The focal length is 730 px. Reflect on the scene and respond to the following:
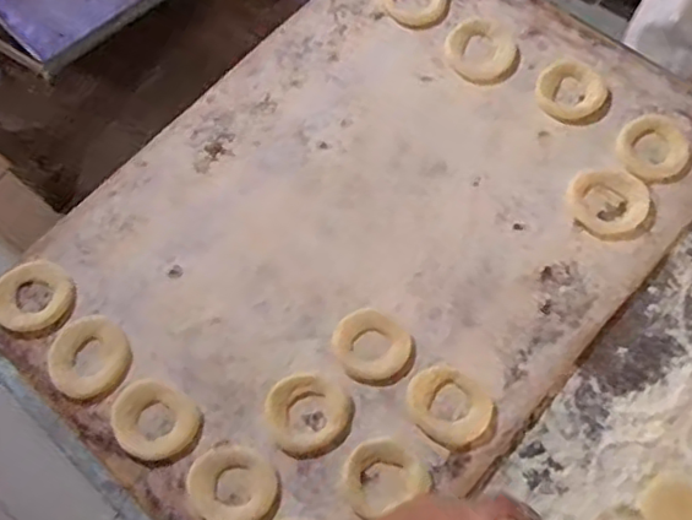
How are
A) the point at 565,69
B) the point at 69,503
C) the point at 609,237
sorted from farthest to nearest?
the point at 69,503, the point at 565,69, the point at 609,237

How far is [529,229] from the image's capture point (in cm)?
64.7

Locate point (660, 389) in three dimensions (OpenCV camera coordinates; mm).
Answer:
(255, 105, 597)

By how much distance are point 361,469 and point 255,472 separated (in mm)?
84

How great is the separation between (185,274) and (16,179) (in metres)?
1.352

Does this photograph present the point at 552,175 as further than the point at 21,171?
No

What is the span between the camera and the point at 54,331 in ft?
2.094

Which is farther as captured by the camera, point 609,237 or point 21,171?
point 21,171

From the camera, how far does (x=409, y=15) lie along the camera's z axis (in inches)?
29.48

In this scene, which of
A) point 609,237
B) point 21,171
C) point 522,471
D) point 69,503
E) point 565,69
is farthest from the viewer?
point 21,171

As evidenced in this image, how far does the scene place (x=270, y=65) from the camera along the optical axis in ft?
2.393

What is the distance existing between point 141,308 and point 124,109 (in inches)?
53.88

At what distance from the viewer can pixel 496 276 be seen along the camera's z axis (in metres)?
0.633

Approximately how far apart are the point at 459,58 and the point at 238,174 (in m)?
0.247

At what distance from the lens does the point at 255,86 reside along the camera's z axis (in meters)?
0.716

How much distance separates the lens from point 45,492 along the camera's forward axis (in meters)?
1.512

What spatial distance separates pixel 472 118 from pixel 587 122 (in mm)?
105

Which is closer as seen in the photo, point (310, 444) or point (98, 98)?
point (310, 444)

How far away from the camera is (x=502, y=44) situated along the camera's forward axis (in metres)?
0.724

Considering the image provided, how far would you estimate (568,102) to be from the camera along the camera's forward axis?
693mm

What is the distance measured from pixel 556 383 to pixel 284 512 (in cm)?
24.1

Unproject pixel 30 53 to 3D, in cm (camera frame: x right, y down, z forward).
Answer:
(-70.3, -45.9, 161.9)

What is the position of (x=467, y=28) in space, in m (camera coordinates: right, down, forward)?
(0.121, -0.231, 0.735)
